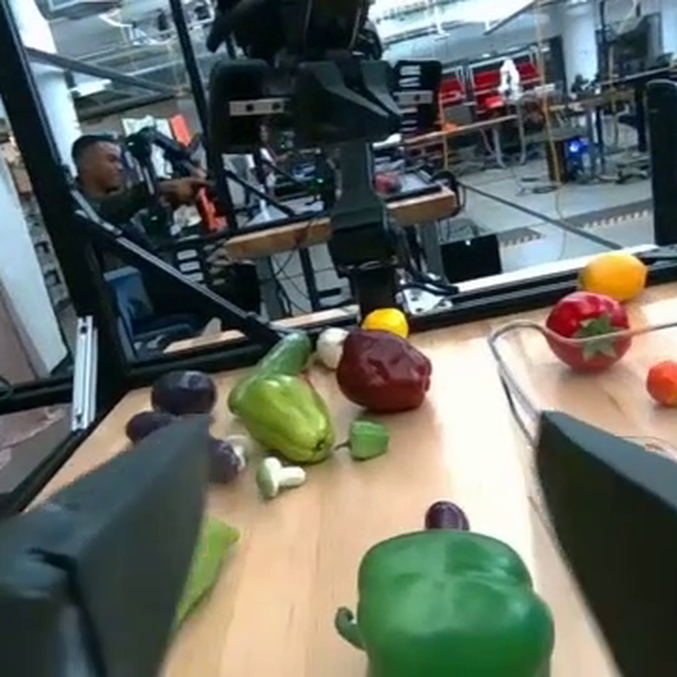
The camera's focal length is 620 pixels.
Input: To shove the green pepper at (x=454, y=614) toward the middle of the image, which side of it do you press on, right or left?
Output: right
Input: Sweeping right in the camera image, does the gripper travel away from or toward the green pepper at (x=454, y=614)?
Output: toward
